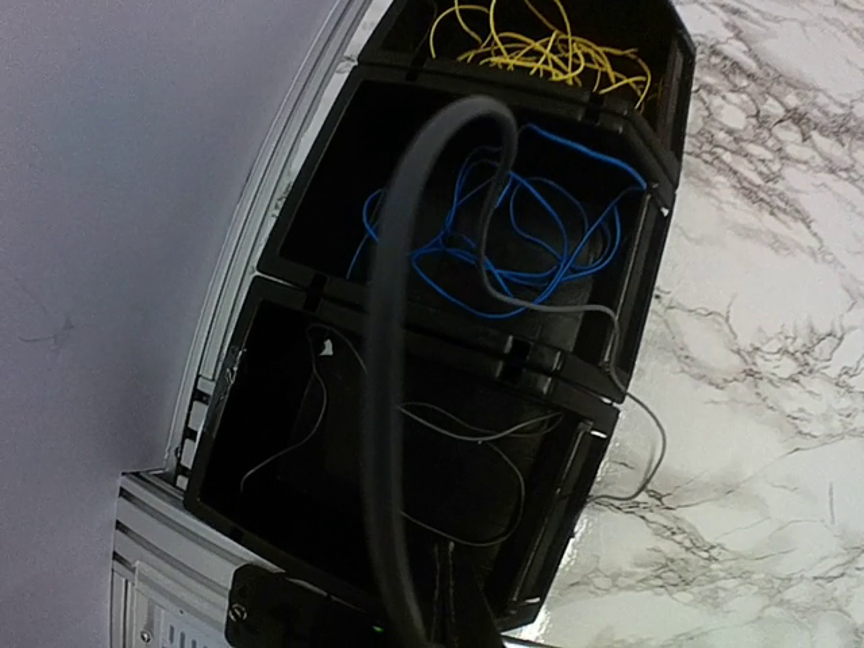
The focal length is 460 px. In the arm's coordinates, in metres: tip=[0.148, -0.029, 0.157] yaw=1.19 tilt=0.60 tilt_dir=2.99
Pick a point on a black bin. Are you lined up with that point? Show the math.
Black bin: pixel (292, 512)
Going straight down, the gripper lands at: (489, 470)
Offset right in the picture ≈ -0.103 m
Offset up in the picture ≈ -0.021 m
Picture right, in the arm's axes = (cos(yaw), sin(yaw)) = (cos(1.19), sin(1.19)) = (0.372, 0.928)
Picture up, in the arm's axes = (-sin(yaw), cos(yaw)) = (-0.928, 0.372)
Move = offset right × picture right + offset up × picture up = -0.103 × (0.372, 0.928) + (-0.021) × (-0.928, 0.372) = (-0.019, -0.103) m
Goal = tip + move = (0.148, -0.029) + (-0.019, -0.103) = (0.129, -0.132) m
Length of the move = √((-0.019)² + (-0.103)²) = 0.105 m
Lined up (within 0.02 m)? 0.105 ≥ 0.02, so no
